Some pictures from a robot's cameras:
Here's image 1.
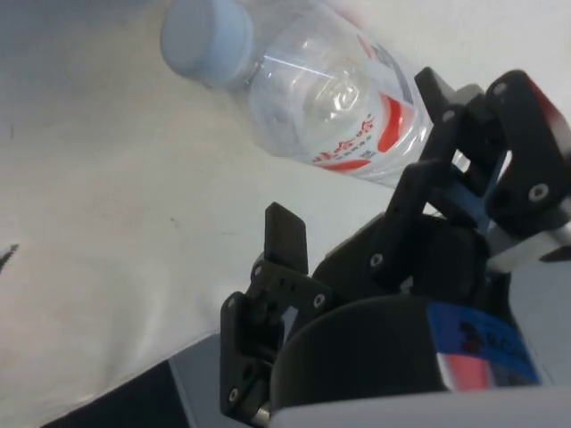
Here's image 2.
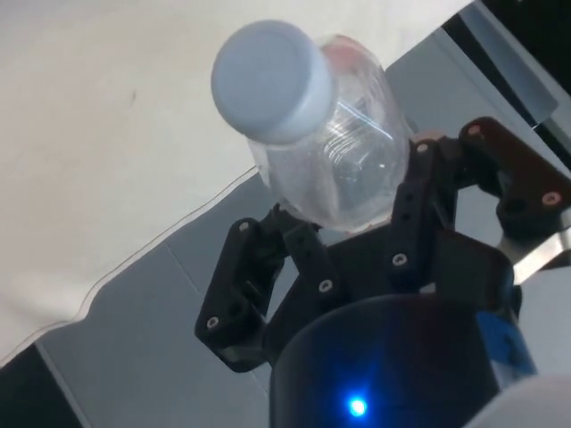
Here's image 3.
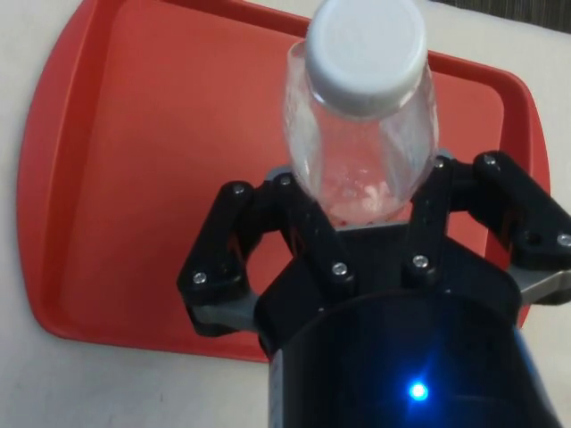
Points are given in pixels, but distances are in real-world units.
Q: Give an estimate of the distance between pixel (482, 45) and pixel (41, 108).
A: ~35.2 cm
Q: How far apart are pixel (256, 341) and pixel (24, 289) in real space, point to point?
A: ~16.6 cm
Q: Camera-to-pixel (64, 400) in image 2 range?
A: ~135.2 cm
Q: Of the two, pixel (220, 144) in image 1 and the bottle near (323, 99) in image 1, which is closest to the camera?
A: the bottle near (323, 99) in image 1
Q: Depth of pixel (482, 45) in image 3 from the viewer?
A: ~46.4 cm
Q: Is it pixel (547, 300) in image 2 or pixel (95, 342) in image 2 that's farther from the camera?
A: pixel (95, 342) in image 2
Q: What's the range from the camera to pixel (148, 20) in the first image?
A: ~22.5 cm
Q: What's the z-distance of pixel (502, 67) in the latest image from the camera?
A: ~46.8 cm
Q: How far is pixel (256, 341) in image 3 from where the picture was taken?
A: ~40.7 cm
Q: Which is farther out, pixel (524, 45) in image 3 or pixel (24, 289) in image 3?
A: pixel (524, 45) in image 3
